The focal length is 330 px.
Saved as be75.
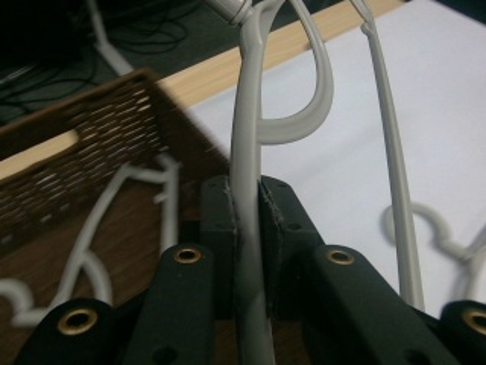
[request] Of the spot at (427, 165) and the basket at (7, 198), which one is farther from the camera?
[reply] The spot at (427, 165).
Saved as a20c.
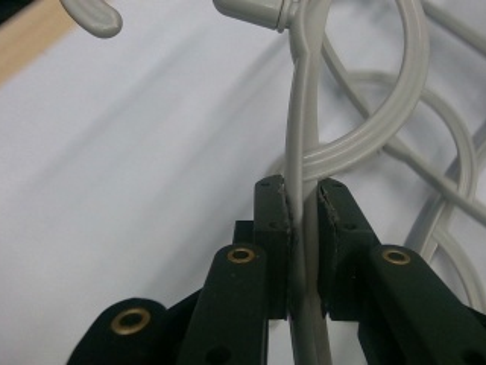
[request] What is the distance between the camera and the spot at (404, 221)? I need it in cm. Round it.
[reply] Around 21 centimeters.
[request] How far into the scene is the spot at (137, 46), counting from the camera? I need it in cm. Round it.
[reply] Around 31 centimeters.
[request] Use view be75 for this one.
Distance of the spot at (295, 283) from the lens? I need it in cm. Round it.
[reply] Around 8 centimeters.
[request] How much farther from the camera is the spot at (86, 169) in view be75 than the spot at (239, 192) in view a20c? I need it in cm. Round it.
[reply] 10 centimeters.
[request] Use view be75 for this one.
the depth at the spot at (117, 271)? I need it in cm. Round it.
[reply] Around 31 centimeters.
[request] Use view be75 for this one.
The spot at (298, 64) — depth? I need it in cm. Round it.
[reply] Around 53 centimeters.
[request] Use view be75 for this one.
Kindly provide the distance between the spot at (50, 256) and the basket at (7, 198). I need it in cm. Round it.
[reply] Around 7 centimeters.
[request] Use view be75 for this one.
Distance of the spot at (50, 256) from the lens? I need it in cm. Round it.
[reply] Around 31 centimeters.
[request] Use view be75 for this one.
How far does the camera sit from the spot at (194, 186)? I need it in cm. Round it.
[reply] Around 35 centimeters.
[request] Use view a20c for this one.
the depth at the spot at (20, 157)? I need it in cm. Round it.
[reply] Around 27 centimeters.
